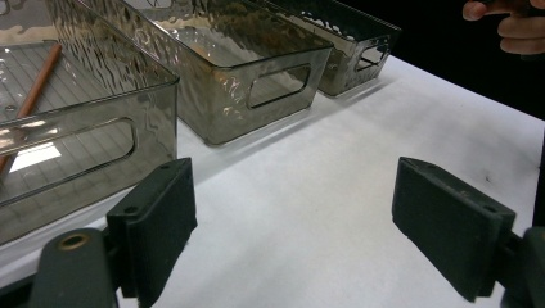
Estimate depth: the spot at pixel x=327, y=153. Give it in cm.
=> Its depth is about 27.6 cm.
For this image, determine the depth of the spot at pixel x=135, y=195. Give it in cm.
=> 7.5 cm, roughly.
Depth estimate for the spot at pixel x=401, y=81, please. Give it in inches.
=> I'd estimate 18.3 in.
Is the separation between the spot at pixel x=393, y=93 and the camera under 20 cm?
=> nope
